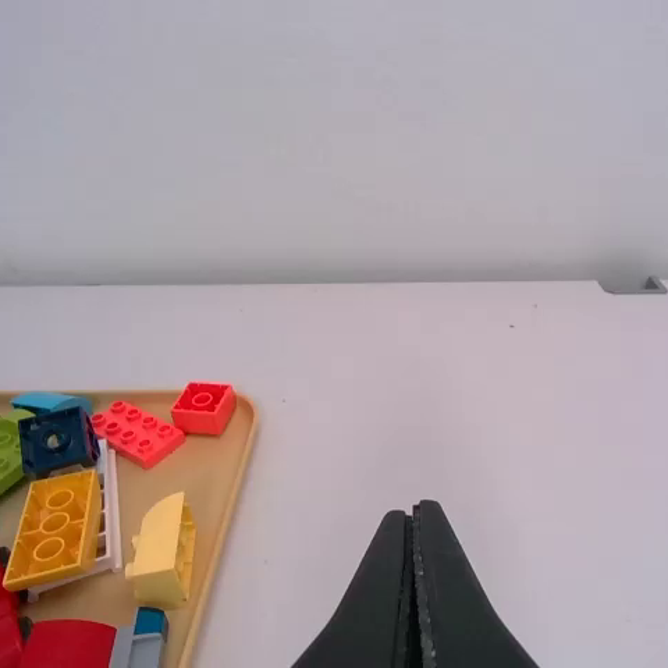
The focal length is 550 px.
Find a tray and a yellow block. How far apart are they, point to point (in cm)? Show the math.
Tray: at (219, 487), depth ≈ 33.2 cm
Yellow block: at (163, 555), depth ≈ 26.0 cm
Gap across the image ≈ 1.4 cm
Depth gap = 33.2 - 26.0 = 7.2 cm
Distance = sqrt(gap across the image^2 + depth gap^2) = sqrt(1.4^2 + 7.2^2) = 7.3 cm
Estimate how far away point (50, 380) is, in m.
0.43
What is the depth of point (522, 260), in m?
0.59
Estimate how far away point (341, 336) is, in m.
0.48
